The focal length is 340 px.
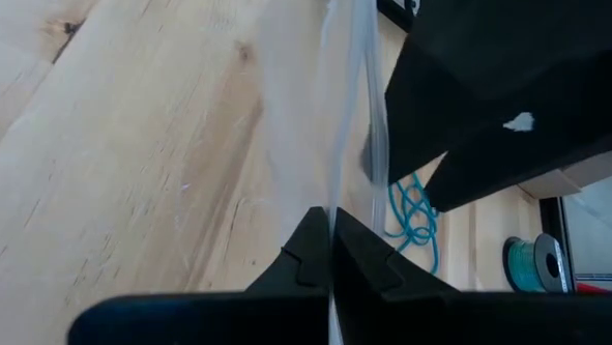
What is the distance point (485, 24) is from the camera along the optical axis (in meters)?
0.081

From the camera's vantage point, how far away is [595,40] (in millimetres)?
67

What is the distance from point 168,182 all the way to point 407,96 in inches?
6.33

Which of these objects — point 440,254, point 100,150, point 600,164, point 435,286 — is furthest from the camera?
point 600,164

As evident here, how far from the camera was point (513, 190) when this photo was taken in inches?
17.10

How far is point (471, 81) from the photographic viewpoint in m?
0.083

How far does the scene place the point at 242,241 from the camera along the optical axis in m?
0.224

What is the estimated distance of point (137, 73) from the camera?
0.215 m

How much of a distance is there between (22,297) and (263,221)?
0.135 m

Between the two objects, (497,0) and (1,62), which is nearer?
(497,0)

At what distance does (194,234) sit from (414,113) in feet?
0.523

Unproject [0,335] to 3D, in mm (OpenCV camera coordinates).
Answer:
(-139, 74, 150)

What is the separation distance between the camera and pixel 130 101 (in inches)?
8.19

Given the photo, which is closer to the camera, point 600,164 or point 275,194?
point 275,194

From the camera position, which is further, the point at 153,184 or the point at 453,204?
the point at 153,184

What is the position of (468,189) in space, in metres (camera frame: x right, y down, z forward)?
(0.059, 0.006, 0.123)

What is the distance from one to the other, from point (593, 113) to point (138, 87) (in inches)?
8.96

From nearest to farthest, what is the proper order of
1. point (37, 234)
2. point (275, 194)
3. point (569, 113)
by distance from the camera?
1. point (569, 113)
2. point (37, 234)
3. point (275, 194)

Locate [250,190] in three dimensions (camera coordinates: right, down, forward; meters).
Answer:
(-0.040, 0.012, 0.237)

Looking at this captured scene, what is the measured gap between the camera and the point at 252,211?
0.233 meters

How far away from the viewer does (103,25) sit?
0.692 feet

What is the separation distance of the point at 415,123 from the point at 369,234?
36mm

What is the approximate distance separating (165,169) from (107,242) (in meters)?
0.053
